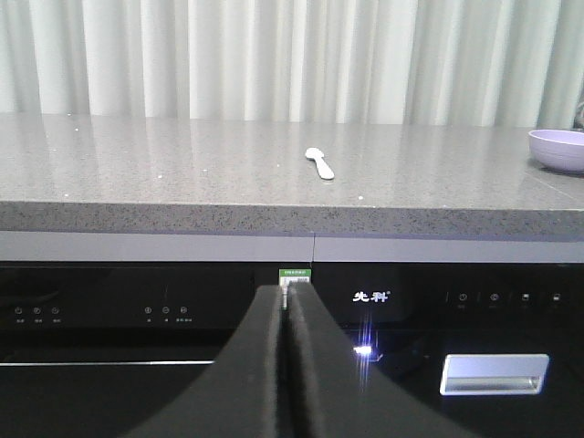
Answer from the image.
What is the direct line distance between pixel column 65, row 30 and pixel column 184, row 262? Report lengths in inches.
32.8
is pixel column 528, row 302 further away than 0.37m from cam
yes
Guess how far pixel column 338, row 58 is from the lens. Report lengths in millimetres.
1156
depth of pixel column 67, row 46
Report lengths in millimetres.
1144
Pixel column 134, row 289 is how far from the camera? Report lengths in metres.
0.619
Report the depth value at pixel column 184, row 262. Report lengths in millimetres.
610
